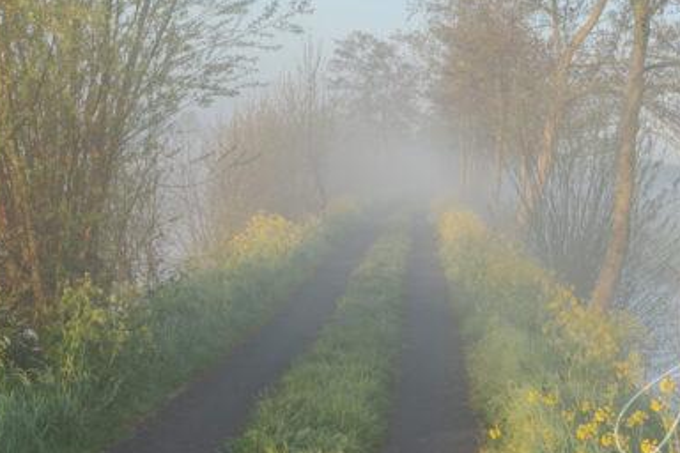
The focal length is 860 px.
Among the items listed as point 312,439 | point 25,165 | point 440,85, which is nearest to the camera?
point 312,439

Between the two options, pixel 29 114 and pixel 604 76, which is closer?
pixel 29 114

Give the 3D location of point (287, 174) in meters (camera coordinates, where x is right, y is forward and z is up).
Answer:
(-1.78, 29.91, 1.84)

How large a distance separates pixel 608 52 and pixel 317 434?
14.7 m

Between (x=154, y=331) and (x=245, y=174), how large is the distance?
52.4ft

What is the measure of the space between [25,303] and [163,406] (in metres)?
1.90

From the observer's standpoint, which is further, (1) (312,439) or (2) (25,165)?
(2) (25,165)

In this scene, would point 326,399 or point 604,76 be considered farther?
point 604,76

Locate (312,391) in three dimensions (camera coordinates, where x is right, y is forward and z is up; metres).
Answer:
(-0.27, 9.31, -1.74)

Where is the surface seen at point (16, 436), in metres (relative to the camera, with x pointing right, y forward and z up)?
(-2.61, 7.34, -1.69)

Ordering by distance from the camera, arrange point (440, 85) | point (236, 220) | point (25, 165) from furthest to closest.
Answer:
point (440, 85)
point (236, 220)
point (25, 165)

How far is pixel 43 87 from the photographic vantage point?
959cm

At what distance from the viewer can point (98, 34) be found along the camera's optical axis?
1002 cm

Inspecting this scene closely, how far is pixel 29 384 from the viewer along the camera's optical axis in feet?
26.6

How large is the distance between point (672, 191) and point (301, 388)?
11.5 meters

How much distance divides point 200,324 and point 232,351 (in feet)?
1.93

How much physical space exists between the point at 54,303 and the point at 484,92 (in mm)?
19633

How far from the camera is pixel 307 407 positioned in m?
8.76

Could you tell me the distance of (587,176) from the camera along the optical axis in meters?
19.3

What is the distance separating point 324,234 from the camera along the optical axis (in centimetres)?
2527

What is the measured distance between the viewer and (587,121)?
20.3m

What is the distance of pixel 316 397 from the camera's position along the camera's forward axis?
906 centimetres

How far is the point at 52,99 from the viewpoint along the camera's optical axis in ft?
32.1
